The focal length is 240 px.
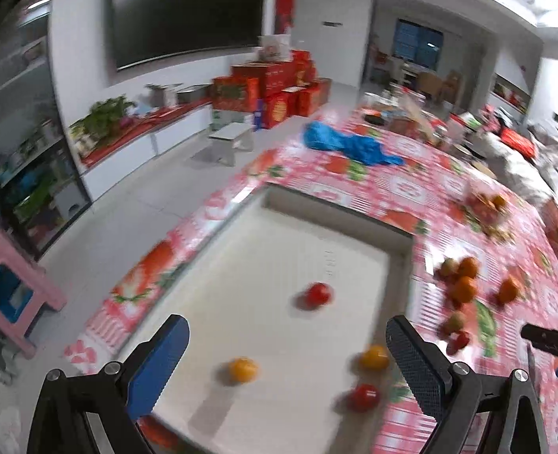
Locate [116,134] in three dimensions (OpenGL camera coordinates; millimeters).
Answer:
(-1031, 614, -1223)

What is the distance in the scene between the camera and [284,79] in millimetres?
2007

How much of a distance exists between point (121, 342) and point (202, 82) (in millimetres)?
2291

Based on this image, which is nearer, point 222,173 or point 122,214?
point 122,214

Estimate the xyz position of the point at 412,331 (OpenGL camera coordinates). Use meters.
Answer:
(0.054, -0.041, -0.080)

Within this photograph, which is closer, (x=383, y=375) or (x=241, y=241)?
(x=383, y=375)

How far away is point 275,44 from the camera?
5.980 feet

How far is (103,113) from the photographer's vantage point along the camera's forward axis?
3.565 ft

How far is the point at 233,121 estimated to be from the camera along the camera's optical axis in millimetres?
1804

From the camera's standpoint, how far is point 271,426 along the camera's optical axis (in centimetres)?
14.5

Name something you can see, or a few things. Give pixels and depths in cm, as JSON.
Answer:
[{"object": "white tray", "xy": [400, 254], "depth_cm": 28.2}]

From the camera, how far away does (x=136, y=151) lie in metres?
1.299

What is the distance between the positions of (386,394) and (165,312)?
0.207 meters

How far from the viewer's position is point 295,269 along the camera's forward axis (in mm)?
264

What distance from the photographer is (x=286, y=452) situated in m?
0.129

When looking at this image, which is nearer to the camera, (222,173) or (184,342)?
(184,342)

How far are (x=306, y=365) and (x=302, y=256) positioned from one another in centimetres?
12.6

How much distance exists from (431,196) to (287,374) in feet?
1.337
